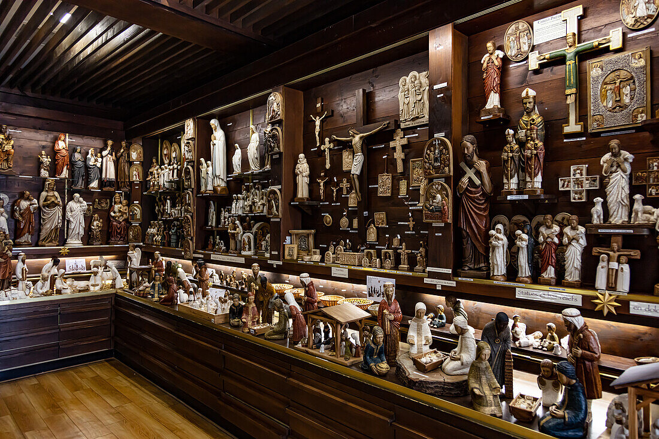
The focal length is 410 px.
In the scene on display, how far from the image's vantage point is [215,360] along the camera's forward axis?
4191mm

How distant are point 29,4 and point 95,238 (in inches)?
183

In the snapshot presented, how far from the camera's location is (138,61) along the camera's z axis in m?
5.84

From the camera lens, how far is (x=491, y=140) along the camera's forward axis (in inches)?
133

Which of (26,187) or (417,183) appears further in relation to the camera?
(26,187)

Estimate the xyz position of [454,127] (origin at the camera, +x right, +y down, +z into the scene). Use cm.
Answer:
(101, -75, 335)

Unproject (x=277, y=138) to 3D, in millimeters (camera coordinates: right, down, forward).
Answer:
(-625, -964, 4941)

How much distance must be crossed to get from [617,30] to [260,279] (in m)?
3.46

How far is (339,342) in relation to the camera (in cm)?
300

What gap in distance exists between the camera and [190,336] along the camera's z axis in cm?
462

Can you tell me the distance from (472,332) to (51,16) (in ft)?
17.9

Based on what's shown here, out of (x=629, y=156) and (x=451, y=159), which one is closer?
(x=629, y=156)

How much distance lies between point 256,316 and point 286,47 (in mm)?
2974

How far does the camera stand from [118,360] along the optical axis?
6375mm

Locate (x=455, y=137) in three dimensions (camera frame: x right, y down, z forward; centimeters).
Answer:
(101, -66, 335)

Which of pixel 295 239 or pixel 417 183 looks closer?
pixel 417 183

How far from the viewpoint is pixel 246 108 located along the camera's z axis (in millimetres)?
5832

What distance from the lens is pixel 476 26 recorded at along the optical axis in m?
3.35

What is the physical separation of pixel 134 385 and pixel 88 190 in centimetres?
433

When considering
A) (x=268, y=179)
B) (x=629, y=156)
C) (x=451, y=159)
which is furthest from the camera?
(x=268, y=179)

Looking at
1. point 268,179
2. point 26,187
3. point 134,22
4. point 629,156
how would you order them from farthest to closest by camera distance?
point 26,187 → point 268,179 → point 134,22 → point 629,156

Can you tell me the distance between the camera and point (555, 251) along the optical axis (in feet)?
9.53

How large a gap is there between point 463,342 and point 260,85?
397 cm
